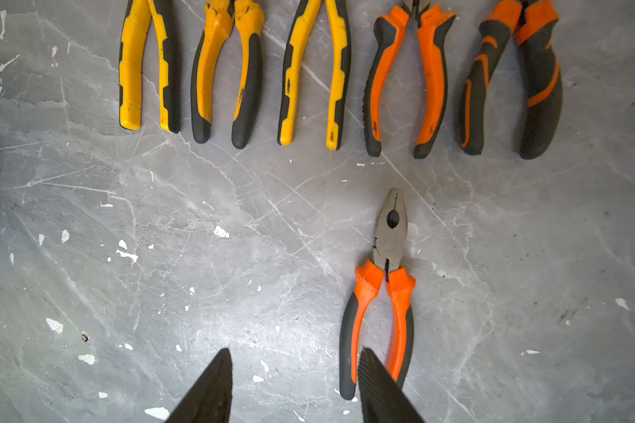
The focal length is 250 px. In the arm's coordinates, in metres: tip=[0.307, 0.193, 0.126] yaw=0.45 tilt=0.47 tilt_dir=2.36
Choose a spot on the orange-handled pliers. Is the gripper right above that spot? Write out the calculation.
Orange-handled pliers: at (391, 231)
Going straight down, the gripper lands at: (314, 281)
Offset right in the picture ≈ 0.058 m
Offset up in the picture ≈ 0.042 m
Picture right, in the arm's axes = (cos(yaw), sin(yaw)) = (cos(0.45), sin(0.45)) = (0.900, 0.435)
Picture up, in the arm's axes = (-sin(yaw), cos(yaw)) = (-0.435, 0.900)
Move = offset right * picture right + offset up * picture up = 0.058 * (0.900, 0.435) + 0.042 * (-0.435, 0.900) = (0.034, 0.063) m
Goal = tip + move = (0.307, 0.193) + (0.034, 0.063) = (0.341, 0.256) m
Length of the move = sqrt(0.034^2 + 0.063^2) = 0.072 m
Lined up (within 0.02 m)? 0.072 >= 0.02, so no
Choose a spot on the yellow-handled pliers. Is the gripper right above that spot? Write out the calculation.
Yellow-handled pliers: at (132, 37)
Going straight down, the gripper lands at: (314, 281)
Offset right in the picture ≈ -0.157 m
Offset up in the picture ≈ 0.194 m
Picture right, in the arm's axes = (cos(yaw), sin(yaw)) = (cos(0.45), sin(0.45)) = (0.900, 0.435)
Picture up, in the arm's axes = (-sin(yaw), cos(yaw)) = (-0.435, 0.900)
Move = offset right * picture right + offset up * picture up = -0.157 * (0.900, 0.435) + 0.194 * (-0.435, 0.900) = (-0.226, 0.106) m
Goal = tip + move = (0.307, 0.193) + (-0.226, 0.106) = (0.081, 0.299) m
Length of the move = sqrt((-0.226)^2 + 0.106^2) = 0.250 m
Lined up (within 0.02 m)? 0.250 >= 0.02, so no
